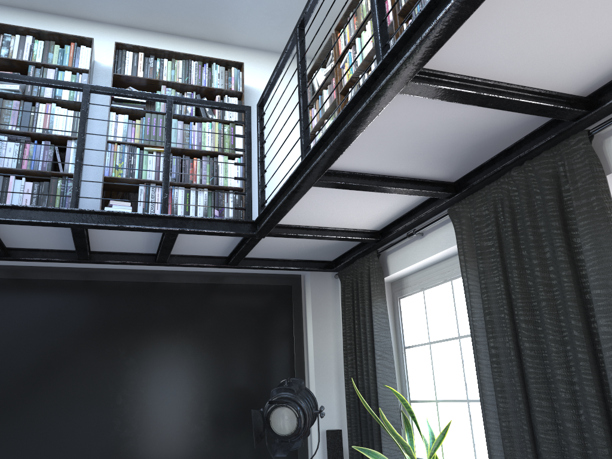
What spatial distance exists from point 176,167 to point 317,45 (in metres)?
1.86

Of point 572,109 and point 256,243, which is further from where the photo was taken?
point 256,243

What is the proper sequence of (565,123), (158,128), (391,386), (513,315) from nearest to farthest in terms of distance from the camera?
(565,123)
(513,315)
(391,386)
(158,128)

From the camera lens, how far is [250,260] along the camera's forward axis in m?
4.19

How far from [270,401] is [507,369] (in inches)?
53.1

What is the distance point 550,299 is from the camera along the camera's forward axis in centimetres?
211

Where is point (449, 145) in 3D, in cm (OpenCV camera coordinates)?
(65, -29, 241)

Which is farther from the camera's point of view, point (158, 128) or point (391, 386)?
point (158, 128)

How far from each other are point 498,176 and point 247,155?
5.33 ft

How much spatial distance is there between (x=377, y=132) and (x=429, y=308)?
1.56m

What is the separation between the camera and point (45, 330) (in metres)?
3.71

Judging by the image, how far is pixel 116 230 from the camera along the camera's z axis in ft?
10.2

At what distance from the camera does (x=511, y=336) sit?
2280 millimetres

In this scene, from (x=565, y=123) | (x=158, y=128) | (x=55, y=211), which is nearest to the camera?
(x=565, y=123)

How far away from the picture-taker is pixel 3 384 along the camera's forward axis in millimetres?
3519

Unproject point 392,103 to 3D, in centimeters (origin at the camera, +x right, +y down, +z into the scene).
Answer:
(33, -40, 204)

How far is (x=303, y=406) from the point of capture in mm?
3134

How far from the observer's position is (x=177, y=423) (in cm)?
379

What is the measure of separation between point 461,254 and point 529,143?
659 mm

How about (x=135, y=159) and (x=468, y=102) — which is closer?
(x=468, y=102)

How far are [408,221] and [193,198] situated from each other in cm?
164

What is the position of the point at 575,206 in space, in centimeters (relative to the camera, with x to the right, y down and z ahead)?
(103, -1, 202)

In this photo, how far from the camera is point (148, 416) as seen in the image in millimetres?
3742
